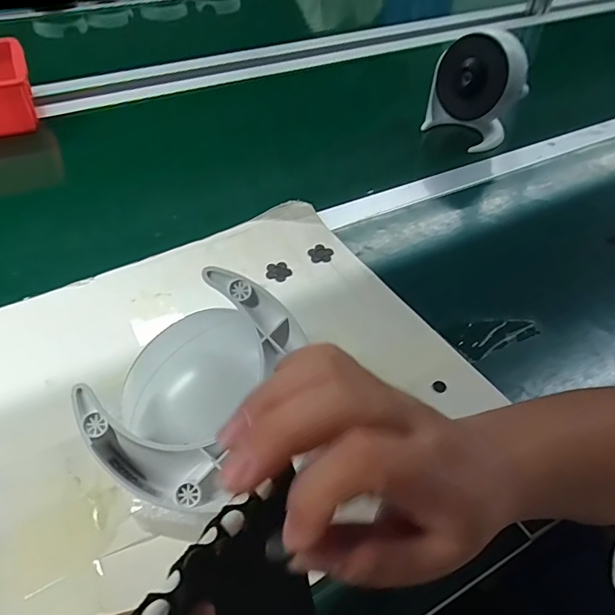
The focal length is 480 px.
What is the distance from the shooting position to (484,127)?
70.4 centimetres

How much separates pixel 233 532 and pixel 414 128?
2.296 feet

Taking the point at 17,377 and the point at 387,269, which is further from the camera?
the point at 387,269

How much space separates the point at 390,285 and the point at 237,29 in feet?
3.896

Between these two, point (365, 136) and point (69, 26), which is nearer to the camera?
point (365, 136)

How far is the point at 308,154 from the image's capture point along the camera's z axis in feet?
2.747

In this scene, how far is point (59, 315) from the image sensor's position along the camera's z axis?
44.0 centimetres

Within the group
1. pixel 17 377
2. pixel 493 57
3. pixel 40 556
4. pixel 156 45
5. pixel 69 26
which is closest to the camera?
pixel 40 556

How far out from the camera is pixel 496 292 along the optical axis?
1.535 feet

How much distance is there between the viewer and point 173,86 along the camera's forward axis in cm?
86.8

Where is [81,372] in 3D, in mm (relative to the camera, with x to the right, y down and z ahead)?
(-192, 55, 399)

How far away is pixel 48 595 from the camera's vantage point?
27.6cm

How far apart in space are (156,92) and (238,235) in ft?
1.605

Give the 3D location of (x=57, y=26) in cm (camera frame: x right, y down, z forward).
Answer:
(-56.4, -63.4, 109.2)

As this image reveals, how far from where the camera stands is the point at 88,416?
0.742 ft

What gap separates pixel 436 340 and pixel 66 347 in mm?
331

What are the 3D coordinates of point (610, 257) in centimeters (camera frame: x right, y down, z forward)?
(31.2, -5.1, 49.6)

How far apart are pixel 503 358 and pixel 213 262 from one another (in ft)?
0.983

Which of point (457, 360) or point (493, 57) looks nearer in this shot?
point (457, 360)

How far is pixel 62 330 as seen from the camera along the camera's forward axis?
42.8 cm

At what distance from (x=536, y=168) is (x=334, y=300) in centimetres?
39.0

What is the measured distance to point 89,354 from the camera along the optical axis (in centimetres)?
41.3

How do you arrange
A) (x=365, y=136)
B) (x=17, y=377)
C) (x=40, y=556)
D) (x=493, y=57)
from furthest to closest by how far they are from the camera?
1. (x=365, y=136)
2. (x=493, y=57)
3. (x=17, y=377)
4. (x=40, y=556)
